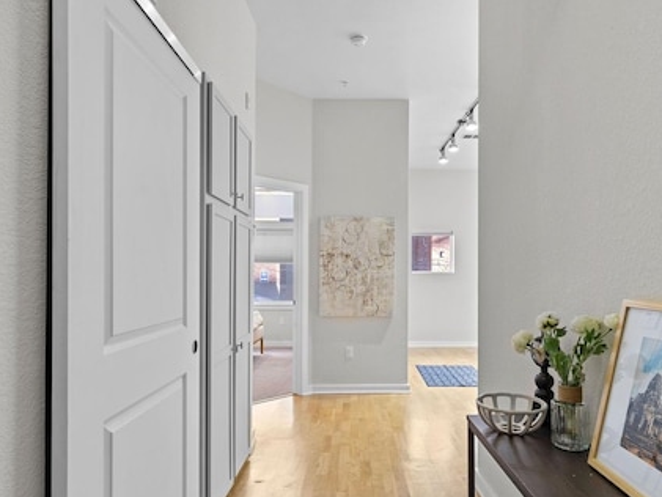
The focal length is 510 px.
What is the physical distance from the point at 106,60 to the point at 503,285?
1.76m

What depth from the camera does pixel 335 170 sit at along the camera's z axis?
523 centimetres

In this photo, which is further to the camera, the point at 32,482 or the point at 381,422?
the point at 381,422

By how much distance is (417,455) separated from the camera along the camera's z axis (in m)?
3.25

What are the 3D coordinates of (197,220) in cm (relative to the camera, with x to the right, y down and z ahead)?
(-54, -11, 213)

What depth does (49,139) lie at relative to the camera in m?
1.23

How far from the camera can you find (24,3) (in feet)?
3.80

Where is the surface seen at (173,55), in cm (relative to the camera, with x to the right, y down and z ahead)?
(-55, -68, 190)

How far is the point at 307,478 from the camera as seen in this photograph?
114 inches

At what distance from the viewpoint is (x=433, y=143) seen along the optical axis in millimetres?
6922

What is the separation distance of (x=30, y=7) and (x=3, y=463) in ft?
3.14

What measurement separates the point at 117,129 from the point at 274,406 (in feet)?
11.8

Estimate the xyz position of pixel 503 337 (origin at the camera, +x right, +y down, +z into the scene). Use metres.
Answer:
(0.80, 0.41, 2.29)

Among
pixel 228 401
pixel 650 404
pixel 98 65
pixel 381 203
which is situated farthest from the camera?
pixel 381 203

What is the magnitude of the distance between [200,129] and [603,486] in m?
1.96

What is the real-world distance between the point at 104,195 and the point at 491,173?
177 cm

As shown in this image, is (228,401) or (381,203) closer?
(228,401)

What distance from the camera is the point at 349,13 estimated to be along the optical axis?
11.5ft

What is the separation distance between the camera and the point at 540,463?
4.10 ft

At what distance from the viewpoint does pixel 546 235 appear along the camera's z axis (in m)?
1.84

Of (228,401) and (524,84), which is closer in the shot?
(524,84)

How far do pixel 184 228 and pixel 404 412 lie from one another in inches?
119

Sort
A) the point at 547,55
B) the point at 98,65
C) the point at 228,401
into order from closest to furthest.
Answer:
the point at 98,65
the point at 547,55
the point at 228,401
